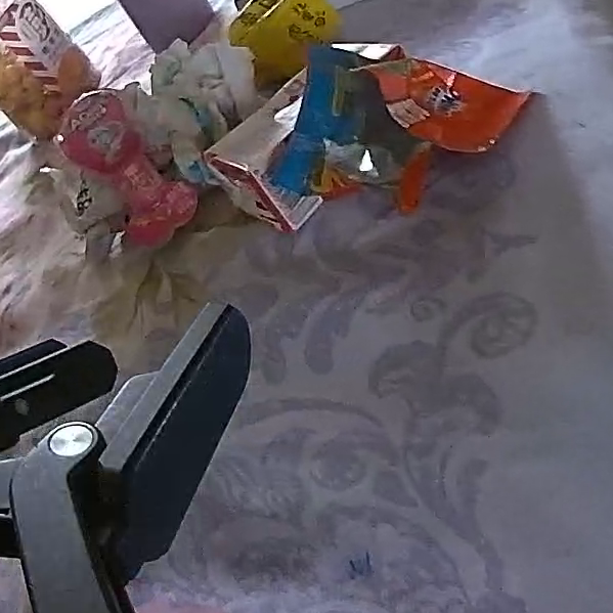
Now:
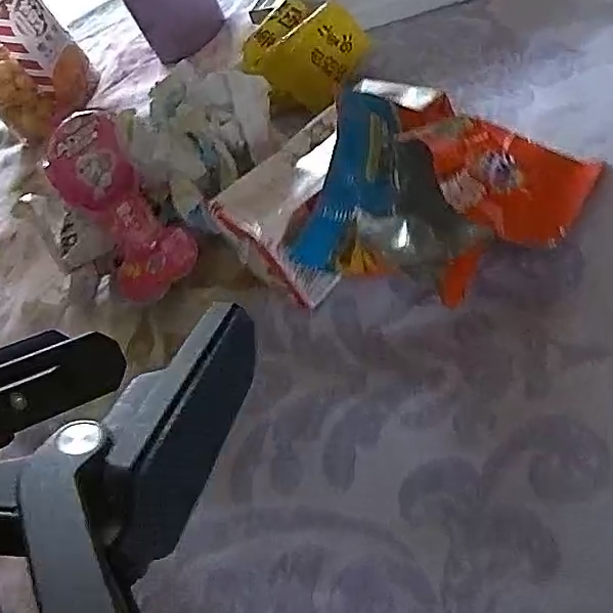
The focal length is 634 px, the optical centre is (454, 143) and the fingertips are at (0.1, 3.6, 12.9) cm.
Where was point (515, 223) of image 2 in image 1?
[453, 137]
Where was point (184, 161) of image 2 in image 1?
[182, 122]
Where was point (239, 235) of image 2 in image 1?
[231, 176]
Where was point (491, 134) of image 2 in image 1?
[436, 73]
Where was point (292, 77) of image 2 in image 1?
[275, 51]
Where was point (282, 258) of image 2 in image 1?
[267, 185]
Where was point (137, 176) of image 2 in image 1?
[142, 141]
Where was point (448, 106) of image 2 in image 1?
[401, 54]
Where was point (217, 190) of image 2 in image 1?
[211, 143]
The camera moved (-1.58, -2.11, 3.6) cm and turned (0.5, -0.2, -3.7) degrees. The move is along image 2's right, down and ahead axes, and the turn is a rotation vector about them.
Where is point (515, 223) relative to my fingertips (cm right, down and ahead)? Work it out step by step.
Same point in image 1: (453, 137)
Lens distortion: small
Corrected for the turn = (453, 137) rotated by (-0.5, 0.2, 3.7) degrees = (455, 143)
Parallax in y = 143 - 223 = -80 px
Pixels from centre = 143 - 143 = 0 px
Depth = (focal length × move down - pixels from centre × move ahead) / parallax = (634 × (-2.11) - 0 × 3.6) / (-80) = (-1337.74 - 0) / (-80) = -1337.74 / (-80) = 16.7 cm
Right of the camera = (x - centre x) × depth / focal length = (515 - 454) × 16.7 / 634 = 1.6 cm
Down from the camera = (y - centre y) × depth / focal length = (223 - 143) × 16.7 / 634 = 2.1 cm
Offset = (right, down, depth) - fingertips = (1.6, 2.1, 16.7) - (0.1, 3.6, 12.9) = (1.5, -1.5, 3.8) cm
Between the fingers? no
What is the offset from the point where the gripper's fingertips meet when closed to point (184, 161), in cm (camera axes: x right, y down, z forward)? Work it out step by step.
Same point in image 1: (182, 122)
Lens distortion: significant, but it mostly cancels in the depth
Corrected for the turn = (182, 122) rotated by (-0.5, 0.2, 3.7) degrees = (186, 110)
Parallax in y = 110 - 161 = -51 px
Pixels from centre = 110 - 143 = -33 px
Depth = (focal length × move down - pixels from centre × move ahead) / parallax = (634 × (-2.11) - (-33) × 3.6) / (-51) = (-1337.74 - (-118.8)) / (-51) = -1218.94 / (-51) = 23.9 cm
Right of the camera ≈ -10.9 cm
Down from the camera ≈ 0.7 cm
Offset = (right, down, depth) - fingertips = (-10.9, 0.7, 23.9) - (0.1, 3.6, 12.9) = (-11.0, -2.9, 11.0) cm
Between the fingers? no
